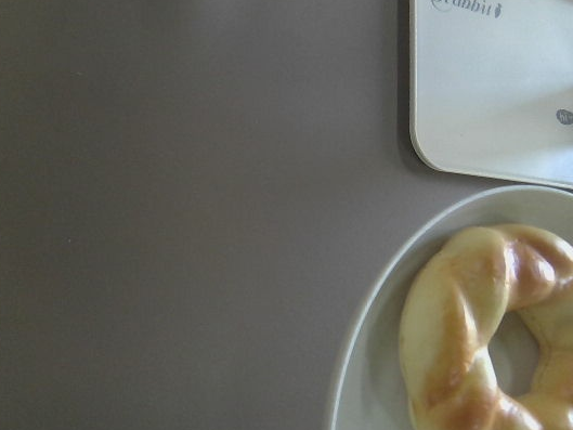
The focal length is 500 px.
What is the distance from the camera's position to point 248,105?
0.394 m

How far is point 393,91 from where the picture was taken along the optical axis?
44.9 centimetres

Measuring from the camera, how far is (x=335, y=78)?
428 mm

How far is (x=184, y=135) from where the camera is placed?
371 mm

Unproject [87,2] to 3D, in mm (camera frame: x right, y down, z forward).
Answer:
(-140, -149, 357)

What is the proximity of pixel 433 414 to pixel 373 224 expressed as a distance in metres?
0.261

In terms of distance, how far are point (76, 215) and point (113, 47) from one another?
12.3 cm

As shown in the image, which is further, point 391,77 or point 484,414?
point 391,77

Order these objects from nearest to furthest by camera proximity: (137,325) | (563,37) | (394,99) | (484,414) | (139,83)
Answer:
(484,414) → (137,325) → (139,83) → (394,99) → (563,37)

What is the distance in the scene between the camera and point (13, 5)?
337 millimetres

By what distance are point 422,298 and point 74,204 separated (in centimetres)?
25.0

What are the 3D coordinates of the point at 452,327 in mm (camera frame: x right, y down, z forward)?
(56, 38, 171)

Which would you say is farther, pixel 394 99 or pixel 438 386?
pixel 394 99

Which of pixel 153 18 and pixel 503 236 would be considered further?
pixel 153 18

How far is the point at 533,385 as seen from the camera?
0.200 meters

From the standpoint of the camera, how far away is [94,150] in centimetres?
34.5

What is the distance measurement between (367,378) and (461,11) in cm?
42.4

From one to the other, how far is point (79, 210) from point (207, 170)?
94 millimetres

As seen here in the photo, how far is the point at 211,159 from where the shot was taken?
0.377 meters

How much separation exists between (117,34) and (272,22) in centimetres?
12.3

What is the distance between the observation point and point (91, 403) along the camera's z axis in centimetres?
32.4

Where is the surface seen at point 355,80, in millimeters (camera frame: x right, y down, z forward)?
(59, -115, 435)

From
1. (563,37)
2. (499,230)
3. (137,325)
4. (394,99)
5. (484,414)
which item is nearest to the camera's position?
(484,414)
